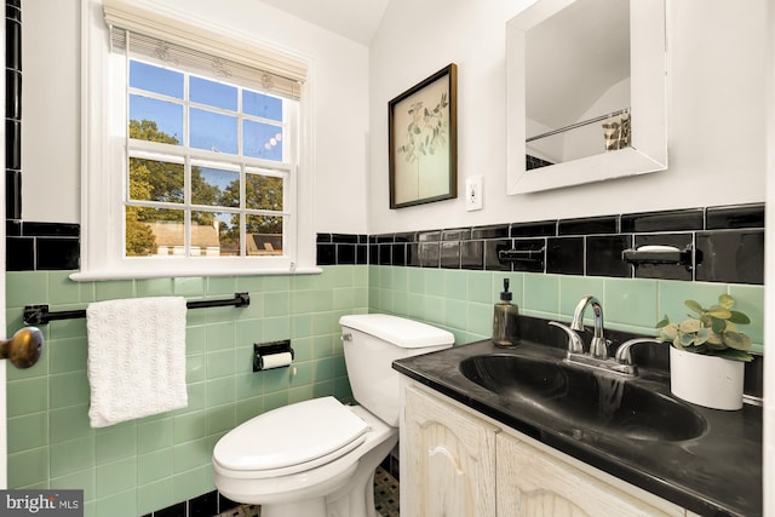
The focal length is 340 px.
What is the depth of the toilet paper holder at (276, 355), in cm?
159.7
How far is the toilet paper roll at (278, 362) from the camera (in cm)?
158.9
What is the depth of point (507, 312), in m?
1.147
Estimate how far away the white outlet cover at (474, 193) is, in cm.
134.2
